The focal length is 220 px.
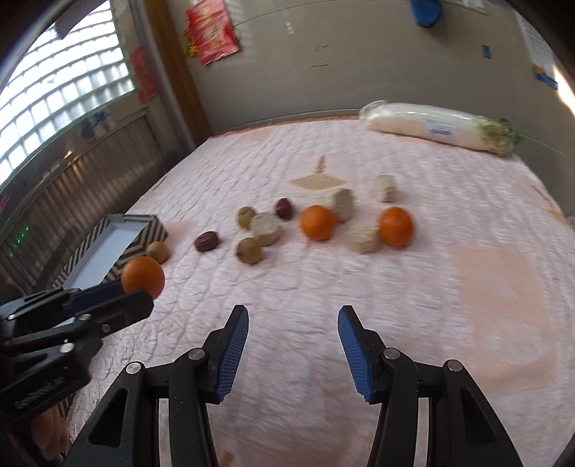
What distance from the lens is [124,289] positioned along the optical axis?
0.396 ft

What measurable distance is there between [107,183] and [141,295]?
0.574m

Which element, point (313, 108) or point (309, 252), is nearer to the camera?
point (309, 252)

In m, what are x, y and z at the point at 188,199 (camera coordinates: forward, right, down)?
(0.333, -0.167, -0.092)

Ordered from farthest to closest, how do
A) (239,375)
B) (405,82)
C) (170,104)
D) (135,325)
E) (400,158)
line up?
(170,104), (405,82), (400,158), (135,325), (239,375)

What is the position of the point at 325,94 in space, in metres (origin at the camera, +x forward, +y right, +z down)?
(0.557, 0.115, -0.507)

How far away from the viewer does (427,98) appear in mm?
448

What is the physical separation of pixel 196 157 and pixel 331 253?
496 millimetres

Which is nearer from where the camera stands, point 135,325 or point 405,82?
point 135,325

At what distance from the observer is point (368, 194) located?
0.776 ft

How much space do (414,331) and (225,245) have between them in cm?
19.5

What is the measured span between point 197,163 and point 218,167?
0.115 m

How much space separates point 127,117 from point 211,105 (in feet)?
1.111

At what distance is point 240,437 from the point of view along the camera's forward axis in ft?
0.337

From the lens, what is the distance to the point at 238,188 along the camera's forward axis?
1.020 ft

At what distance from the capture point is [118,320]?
3.80 inches

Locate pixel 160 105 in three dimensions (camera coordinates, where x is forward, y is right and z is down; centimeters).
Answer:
(53.8, -44.4, -51.9)

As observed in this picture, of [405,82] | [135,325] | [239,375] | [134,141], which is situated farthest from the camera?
[134,141]

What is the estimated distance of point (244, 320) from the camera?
0.112 meters

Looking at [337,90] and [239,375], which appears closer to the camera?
[239,375]

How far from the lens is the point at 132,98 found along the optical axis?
1.401 ft

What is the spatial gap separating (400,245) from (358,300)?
62 millimetres

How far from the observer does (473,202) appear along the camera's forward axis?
189mm
